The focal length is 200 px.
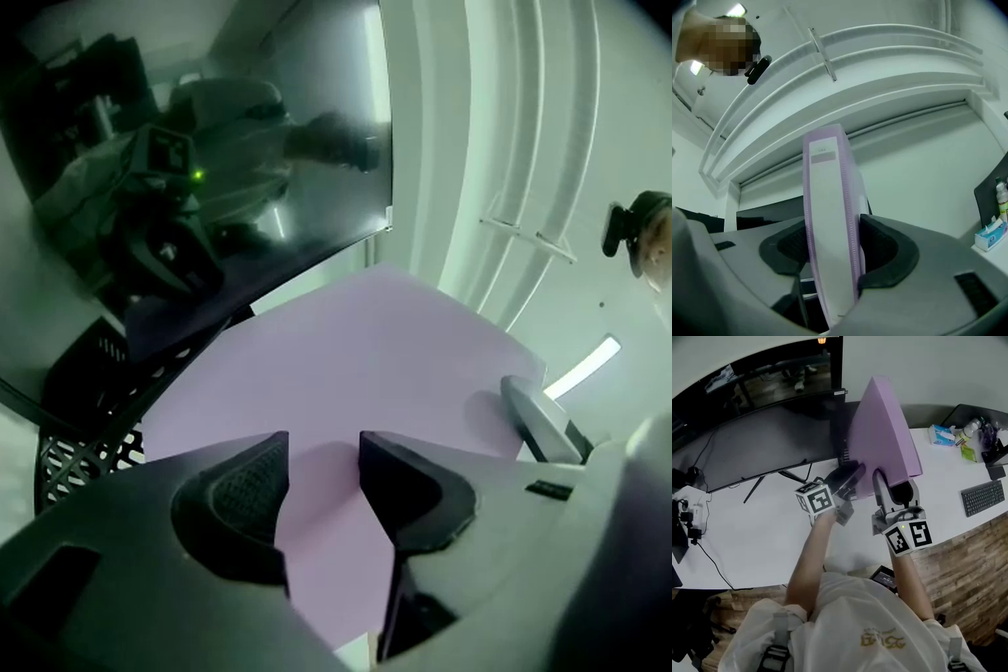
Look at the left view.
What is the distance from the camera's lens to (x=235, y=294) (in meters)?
0.124

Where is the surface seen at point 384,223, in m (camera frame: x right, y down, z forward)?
(0.053, -0.119, 0.191)

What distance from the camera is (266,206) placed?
103 mm

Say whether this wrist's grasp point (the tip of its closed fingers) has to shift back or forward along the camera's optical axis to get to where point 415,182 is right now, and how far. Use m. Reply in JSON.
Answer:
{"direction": "forward", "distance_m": 0.487}

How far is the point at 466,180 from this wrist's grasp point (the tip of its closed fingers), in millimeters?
1023

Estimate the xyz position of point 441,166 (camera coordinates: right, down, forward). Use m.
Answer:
(0.445, -0.703, 0.616)

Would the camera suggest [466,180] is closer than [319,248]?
No

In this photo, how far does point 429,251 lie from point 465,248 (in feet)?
0.605

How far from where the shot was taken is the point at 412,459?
7.2cm

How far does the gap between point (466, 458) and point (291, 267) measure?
6.16 inches

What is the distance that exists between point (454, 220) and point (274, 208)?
38.34 inches

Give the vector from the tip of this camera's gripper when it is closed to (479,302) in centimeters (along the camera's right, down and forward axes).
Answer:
(76.1, -22.9, 81.1)

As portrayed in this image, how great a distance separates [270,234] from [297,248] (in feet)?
0.081

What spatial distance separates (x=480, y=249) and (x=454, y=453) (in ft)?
3.568

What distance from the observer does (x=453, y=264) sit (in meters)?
0.954

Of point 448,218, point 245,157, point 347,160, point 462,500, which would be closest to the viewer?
point 462,500

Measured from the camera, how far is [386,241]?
0.856 m

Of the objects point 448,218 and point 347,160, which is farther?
point 448,218

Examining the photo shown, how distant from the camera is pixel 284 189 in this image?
0.341 ft

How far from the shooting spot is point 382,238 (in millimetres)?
860

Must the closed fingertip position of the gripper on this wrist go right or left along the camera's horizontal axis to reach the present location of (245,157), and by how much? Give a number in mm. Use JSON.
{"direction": "left", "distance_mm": 51}

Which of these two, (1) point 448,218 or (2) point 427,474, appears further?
(1) point 448,218

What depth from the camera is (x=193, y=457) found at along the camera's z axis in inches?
2.51

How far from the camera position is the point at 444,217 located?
0.772 meters

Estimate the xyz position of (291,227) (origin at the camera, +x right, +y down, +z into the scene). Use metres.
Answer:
(-0.030, -0.075, 0.125)

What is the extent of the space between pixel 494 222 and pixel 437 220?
0.256m

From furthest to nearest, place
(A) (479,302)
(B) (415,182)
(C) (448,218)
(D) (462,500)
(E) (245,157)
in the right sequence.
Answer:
(A) (479,302) → (C) (448,218) → (B) (415,182) → (E) (245,157) → (D) (462,500)
